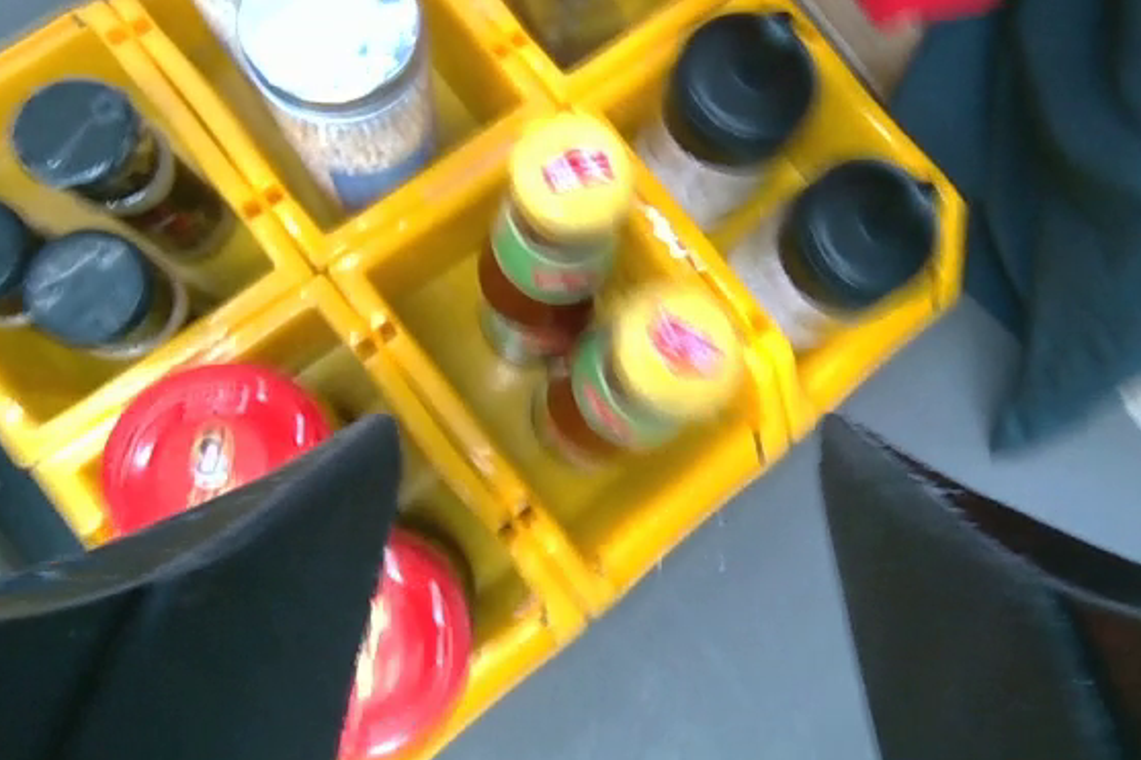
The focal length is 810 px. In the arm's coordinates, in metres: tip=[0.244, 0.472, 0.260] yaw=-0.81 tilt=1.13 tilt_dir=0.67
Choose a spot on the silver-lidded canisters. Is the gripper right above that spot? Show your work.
Silver-lidded canisters: pixel (326, 19)
Where the gripper would land: (533, 482)
Offset right in the picture ~ -0.076 m
Offset up in the picture ~ 0.137 m
Picture right, in the arm's axes = (cos(yaw), sin(yaw)) = (cos(-0.81), sin(-0.81)) = (0.689, -0.724)
Picture up, in the arm's axes = (-sin(yaw), cos(yaw)) = (0.724, 0.689)
Move = offset right * picture right + offset up * picture up = -0.076 * (0.689, -0.724) + 0.137 * (0.724, 0.689) = (0.047, 0.149) m
Target = tip + move = (0.244, 0.472) + (0.047, 0.149) = (0.291, 0.621) m
Distance to move = sqrt(0.047**2 + 0.149**2) = 0.156 m
Lined up (within 0.02 m)? 0.156 >= 0.02, so no
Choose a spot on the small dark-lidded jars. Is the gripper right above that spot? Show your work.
Small dark-lidded jars: pixel (76, 132)
Where the gripper would land: (533, 482)
Offset right in the picture ~ -0.163 m
Offset up in the picture ~ 0.114 m
Picture right, in the arm's axes = (cos(yaw), sin(yaw)) = (cos(-0.81), sin(-0.81)) = (0.689, -0.724)
Picture up, in the arm's axes = (-sin(yaw), cos(yaw)) = (0.724, 0.689)
Move = offset right * picture right + offset up * picture up = -0.163 * (0.689, -0.724) + 0.114 * (0.724, 0.689) = (-0.030, 0.197) m
Target = tip + move = (0.244, 0.472) + (-0.030, 0.197) = (0.214, 0.669) m
Distance to move = sqrt((-0.030)**2 + 0.197**2) = 0.199 m
Lined up (within 0.02 m)? 0.199 >= 0.02, so no
